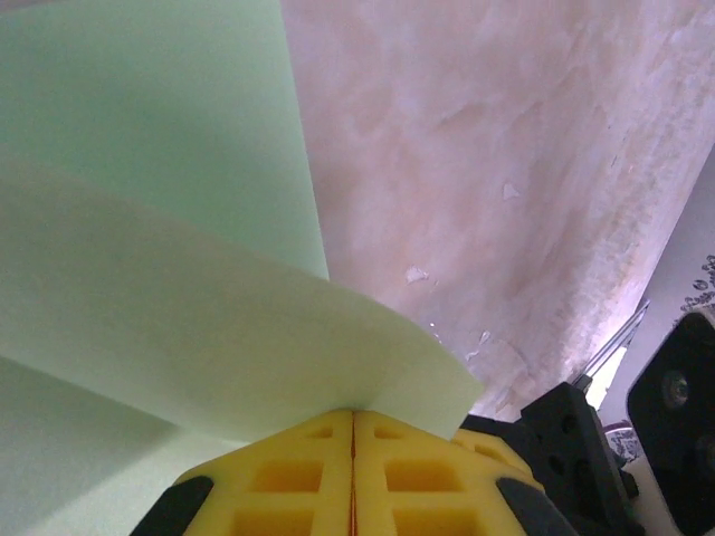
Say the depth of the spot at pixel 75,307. 0.065 metres.
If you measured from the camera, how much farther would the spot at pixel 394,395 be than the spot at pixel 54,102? 0.045 metres.
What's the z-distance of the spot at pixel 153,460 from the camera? 0.090 metres.
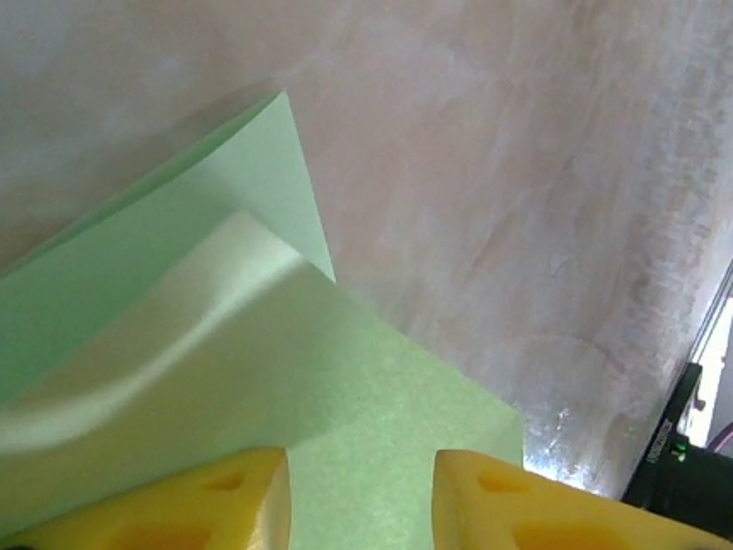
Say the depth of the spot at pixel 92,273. 0.066 metres.
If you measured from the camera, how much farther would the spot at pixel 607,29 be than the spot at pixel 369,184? 0.075 metres.
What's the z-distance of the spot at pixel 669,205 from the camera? 0.302 metres.
